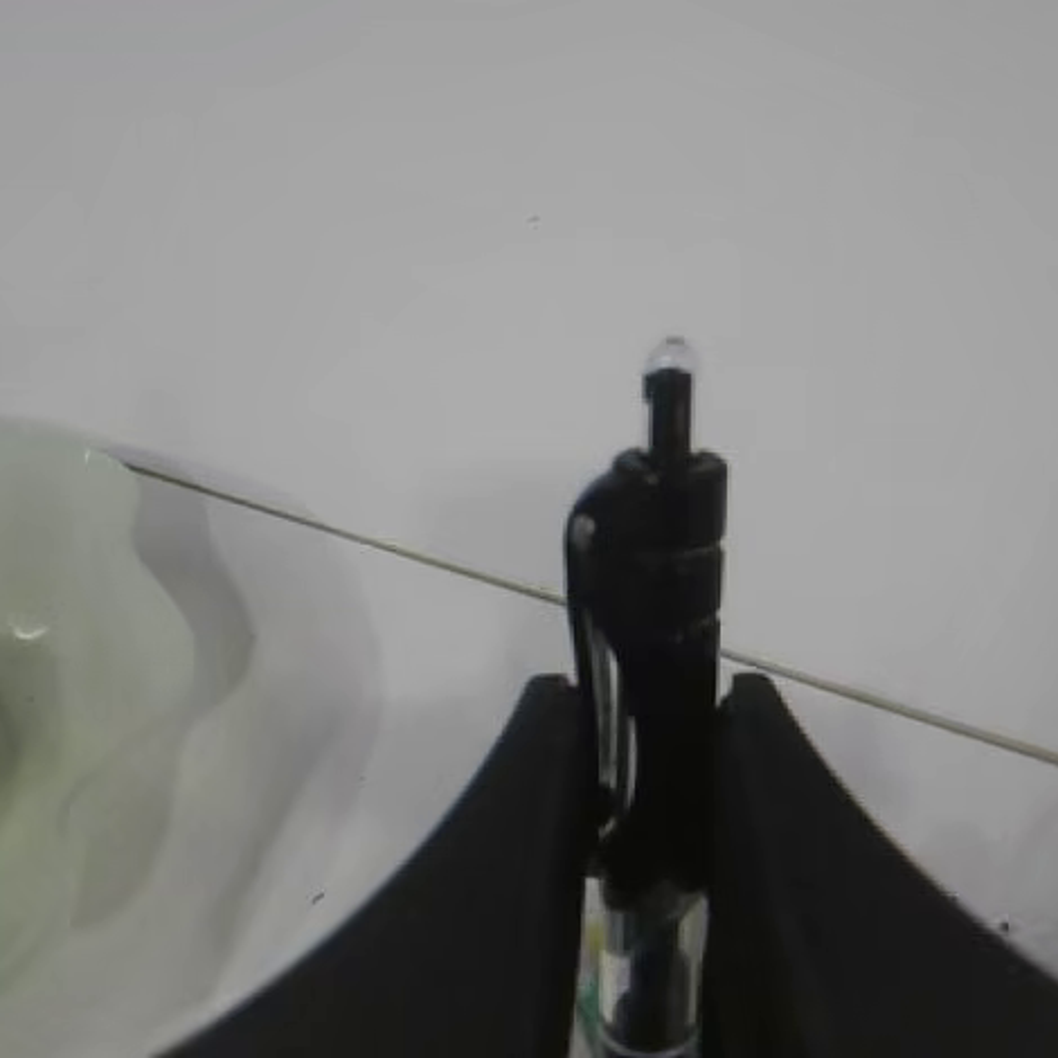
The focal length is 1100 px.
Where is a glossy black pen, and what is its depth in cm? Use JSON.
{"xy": [649, 633], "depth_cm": 10.4}
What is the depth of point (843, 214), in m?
0.48
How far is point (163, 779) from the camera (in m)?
0.33
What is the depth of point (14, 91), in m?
0.55
